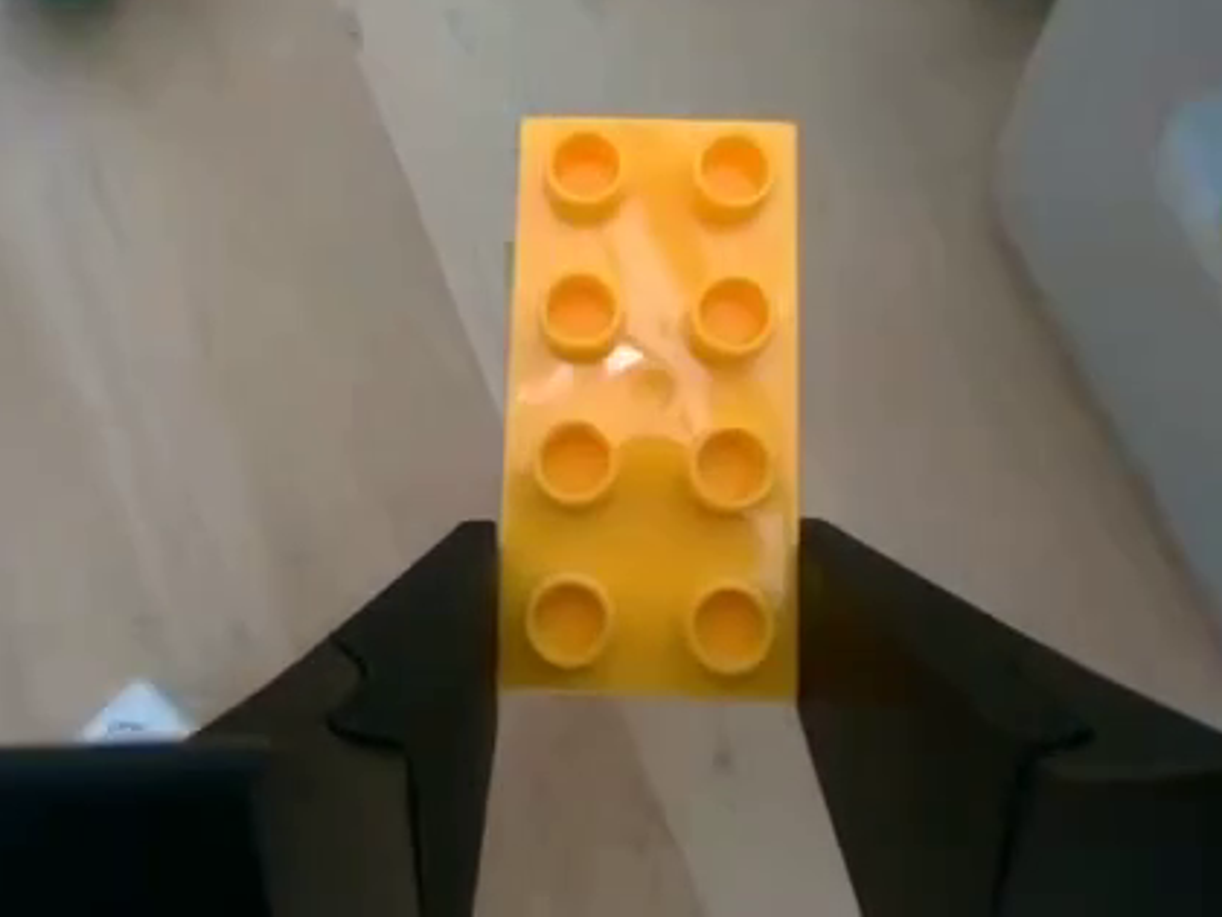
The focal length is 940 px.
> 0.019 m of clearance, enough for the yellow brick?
no
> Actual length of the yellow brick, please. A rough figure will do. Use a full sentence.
The estimated length of the yellow brick is 0.06 m.
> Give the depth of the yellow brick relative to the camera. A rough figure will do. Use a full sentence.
From the viewpoint of this photo, the yellow brick is 0.10 m away.
